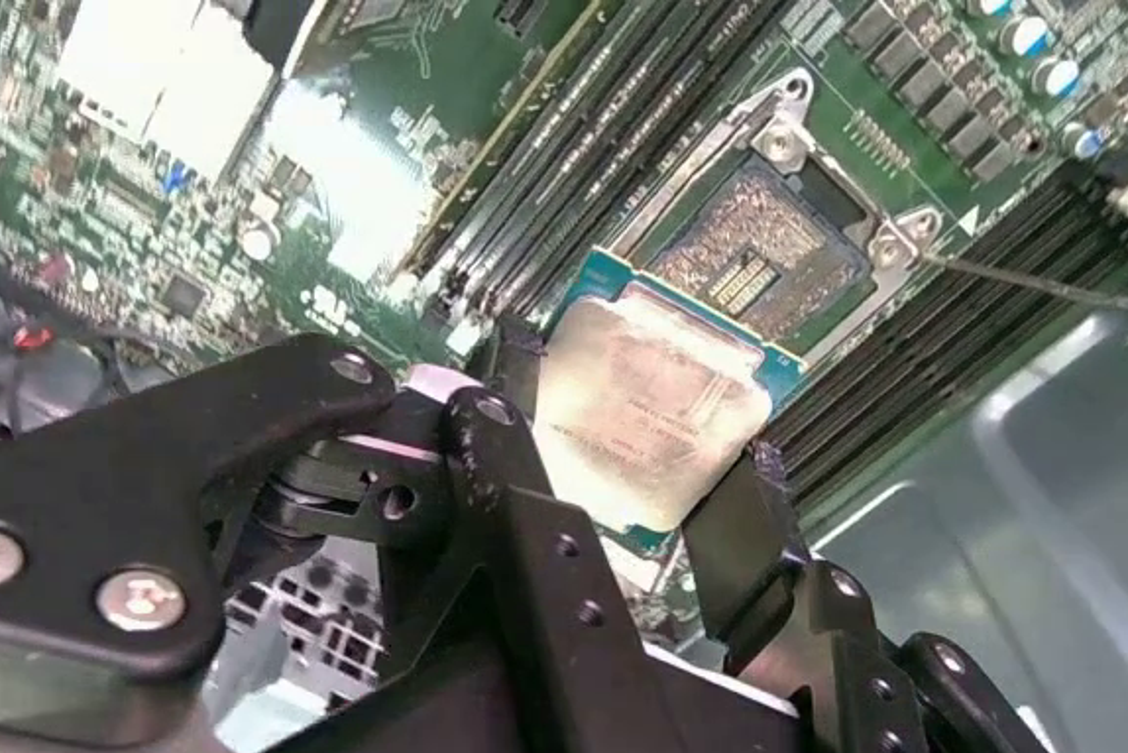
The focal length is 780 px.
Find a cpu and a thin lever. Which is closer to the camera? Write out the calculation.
Cpu: pixel (649, 404), depth ≈ 14.2 cm
Thin lever: pixel (1032, 282), depth ≈ 23.2 cm
Depths: 14.2 < 23.2
Closer to the camera: cpu
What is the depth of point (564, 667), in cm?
6.9
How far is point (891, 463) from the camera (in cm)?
27.2
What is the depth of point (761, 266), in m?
0.227
